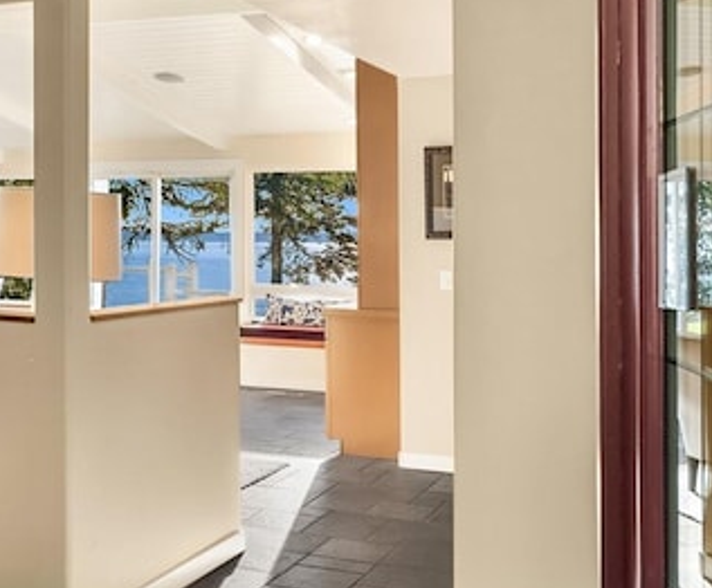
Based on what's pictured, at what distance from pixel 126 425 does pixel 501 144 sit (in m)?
1.69

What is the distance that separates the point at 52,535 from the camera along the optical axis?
11.0ft

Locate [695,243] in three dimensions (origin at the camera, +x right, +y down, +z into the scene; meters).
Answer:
(0.42, -0.06, 1.40)

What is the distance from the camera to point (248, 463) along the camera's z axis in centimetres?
656

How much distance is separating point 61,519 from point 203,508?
102 centimetres

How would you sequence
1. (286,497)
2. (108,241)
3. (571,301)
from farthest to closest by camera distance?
(286,497) > (108,241) > (571,301)

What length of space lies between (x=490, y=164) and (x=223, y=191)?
8385mm

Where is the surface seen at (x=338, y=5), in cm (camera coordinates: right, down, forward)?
(-8, -124, 451)

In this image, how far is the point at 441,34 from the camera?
5.13 meters

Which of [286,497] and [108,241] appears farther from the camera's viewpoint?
[286,497]

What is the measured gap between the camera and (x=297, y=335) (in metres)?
10.3

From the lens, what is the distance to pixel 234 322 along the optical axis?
15.0 feet

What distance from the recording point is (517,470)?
293 cm

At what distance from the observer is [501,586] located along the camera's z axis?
295 centimetres

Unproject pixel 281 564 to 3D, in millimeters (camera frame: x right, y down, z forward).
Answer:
(-319, 1153, 4464)

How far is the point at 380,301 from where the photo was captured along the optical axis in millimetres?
6996

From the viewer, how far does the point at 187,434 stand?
4.14m

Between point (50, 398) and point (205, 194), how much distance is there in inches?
313

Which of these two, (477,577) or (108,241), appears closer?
(477,577)

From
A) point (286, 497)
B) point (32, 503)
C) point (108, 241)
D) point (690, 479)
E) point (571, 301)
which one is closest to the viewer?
point (690, 479)

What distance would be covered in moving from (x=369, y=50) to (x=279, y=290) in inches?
220

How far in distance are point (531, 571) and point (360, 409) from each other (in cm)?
394
